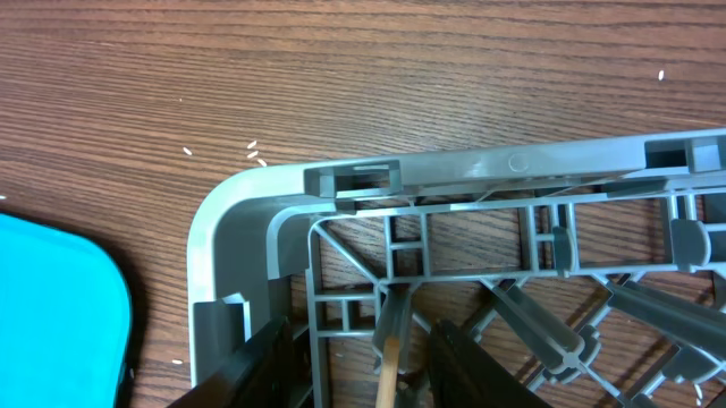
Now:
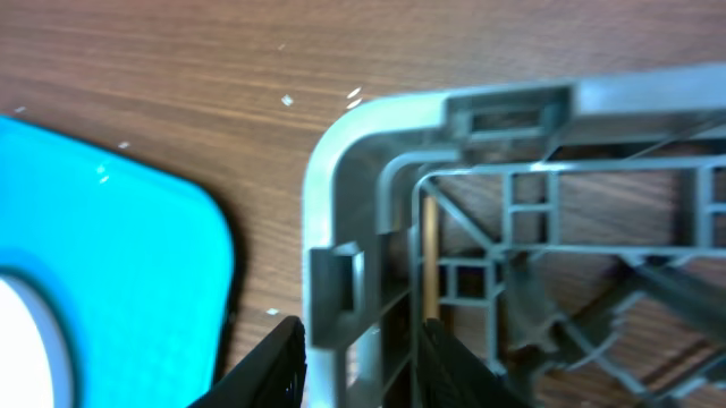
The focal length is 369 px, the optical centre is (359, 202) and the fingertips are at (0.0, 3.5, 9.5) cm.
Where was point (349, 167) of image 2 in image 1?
[229, 228]
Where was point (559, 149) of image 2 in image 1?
[419, 198]
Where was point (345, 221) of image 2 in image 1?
[227, 276]
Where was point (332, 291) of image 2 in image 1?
[222, 337]
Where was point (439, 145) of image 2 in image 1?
[316, 200]
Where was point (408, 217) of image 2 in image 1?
[304, 259]
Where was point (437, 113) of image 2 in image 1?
[300, 181]
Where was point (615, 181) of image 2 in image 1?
[475, 218]
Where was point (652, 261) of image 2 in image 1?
[504, 283]
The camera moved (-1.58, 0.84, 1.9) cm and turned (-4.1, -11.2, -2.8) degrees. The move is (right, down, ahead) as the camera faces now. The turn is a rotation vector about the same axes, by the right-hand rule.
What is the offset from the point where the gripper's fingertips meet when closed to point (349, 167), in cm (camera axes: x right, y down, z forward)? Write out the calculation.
In image 1: (229, 228)
Lens distortion: small
Without the rotation = (229, 228) rotated by (4.1, 11.2, 2.8) degrees = (306, 197)
Parallax in x = 306 − 349 = -43 px
Pixels from centre = 306 − 359 = -53 px
Depth = (focal length × move right − pixels from centre × move ahead) ÷ parallax = (369 × (-1.58) − (-53) × 1.9) ÷ (-43) = (-583.02 − (-100.7)) ÷ (-43) = -482.32 ÷ (-43) = 11.2 cm
Right of the camera = (x − centre x) × depth ÷ focal length = (349 − 359) × 11.2 ÷ 369 = -0.3 cm
Down from the camera = (y − centre y) × depth ÷ focal length = (167 − 202) × 11.2 ÷ 369 = -1.1 cm
Offset = (right, down, depth) − fingertips = (-0.3, -1.1, 11.2) − (0.0, 3.5, 9.5) = (-0.3, -4.6, 1.7) cm
Between the fingers? no
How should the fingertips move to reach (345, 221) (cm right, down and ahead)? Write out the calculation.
In image 1: (227, 276)
Lens distortion: small
Without the rotation = (227, 276) rotated by (4.1, 11.2, 2.8) degrees = (302, 241)
Parallax in x = 302 − 345 = -43 px
Pixels from centre = 302 − 359 = -57 px
Depth = (focal length × move right − pixels from centre × move ahead) ÷ parallax = (369 × (-1.58) − (-57) × 1.9) ÷ (-43) = (-583.02 − (-108.3)) ÷ (-43) = -474.72 ÷ (-43) = 11.0 cm
Right of the camera = (x − centre x) × depth ÷ focal length = (345 − 359) × 11.0 ÷ 369 = -0.4 cm
Down from the camera = (y − centre y) × depth ÷ focal length = (221 − 202) × 11.0 ÷ 369 = 0.6 cm
Offset = (right, down, depth) − fingertips = (-0.4, 0.6, 11.0) − (0.0, 3.5, 9.5) = (-0.4, -2.9, 1.5) cm
Between the fingers? no
